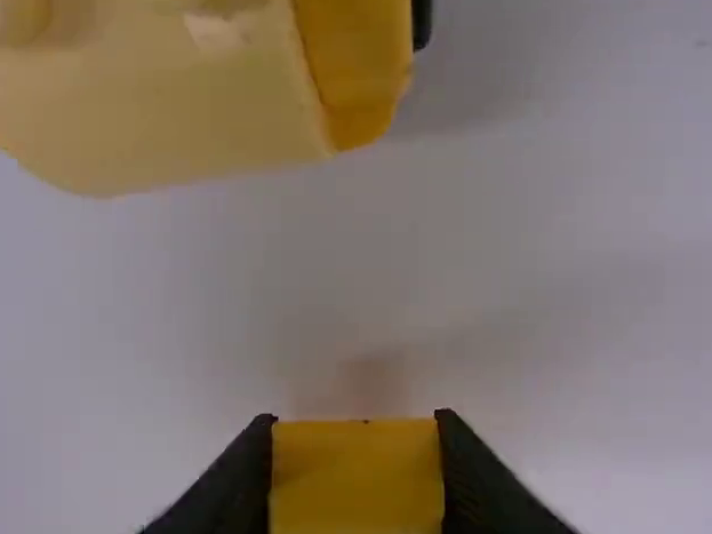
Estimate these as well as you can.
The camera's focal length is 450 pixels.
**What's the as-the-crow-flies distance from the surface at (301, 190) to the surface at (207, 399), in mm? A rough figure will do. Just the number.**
65

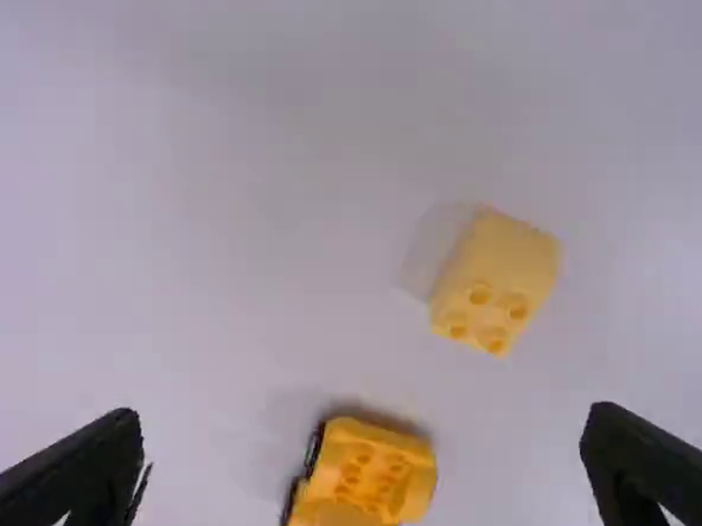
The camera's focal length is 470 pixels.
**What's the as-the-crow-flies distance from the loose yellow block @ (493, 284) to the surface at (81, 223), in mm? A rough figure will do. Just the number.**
167

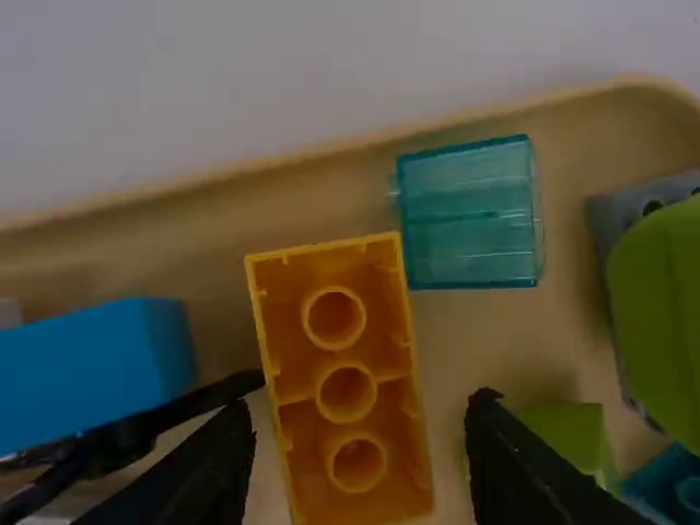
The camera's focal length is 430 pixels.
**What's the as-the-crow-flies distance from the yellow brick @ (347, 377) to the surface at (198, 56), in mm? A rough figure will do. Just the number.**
83

